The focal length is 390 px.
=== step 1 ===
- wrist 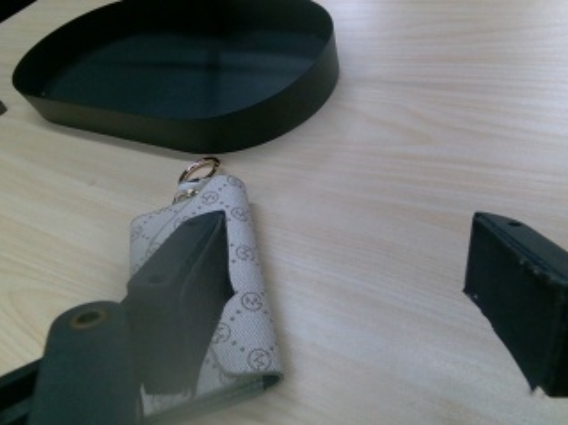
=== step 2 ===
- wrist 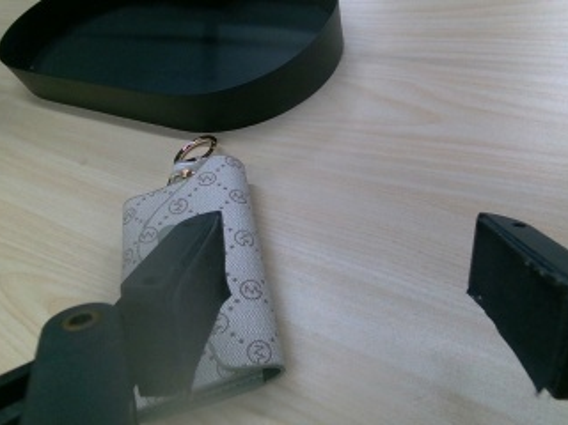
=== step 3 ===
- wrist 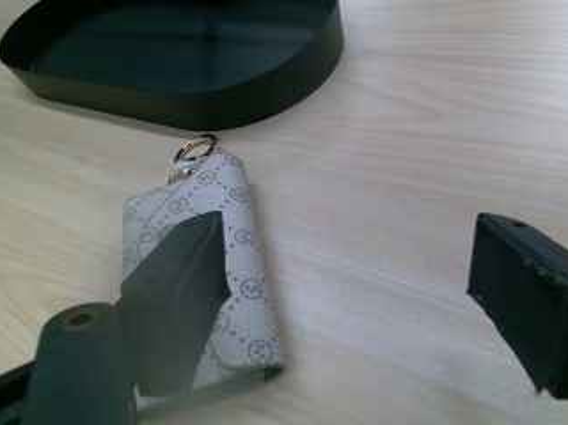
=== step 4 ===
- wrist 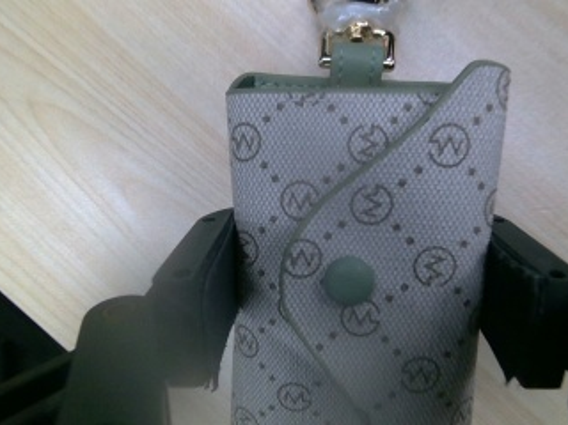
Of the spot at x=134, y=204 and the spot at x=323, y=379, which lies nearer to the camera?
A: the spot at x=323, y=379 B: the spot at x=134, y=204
A
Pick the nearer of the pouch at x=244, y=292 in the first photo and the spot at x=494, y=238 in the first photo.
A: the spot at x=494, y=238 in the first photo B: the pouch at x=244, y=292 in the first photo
A
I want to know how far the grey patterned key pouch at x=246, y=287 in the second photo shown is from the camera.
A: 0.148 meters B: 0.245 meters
A
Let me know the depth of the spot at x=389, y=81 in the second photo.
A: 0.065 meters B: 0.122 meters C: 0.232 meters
C
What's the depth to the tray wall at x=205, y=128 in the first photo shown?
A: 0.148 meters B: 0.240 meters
B
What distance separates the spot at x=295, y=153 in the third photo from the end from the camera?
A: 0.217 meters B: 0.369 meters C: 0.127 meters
A
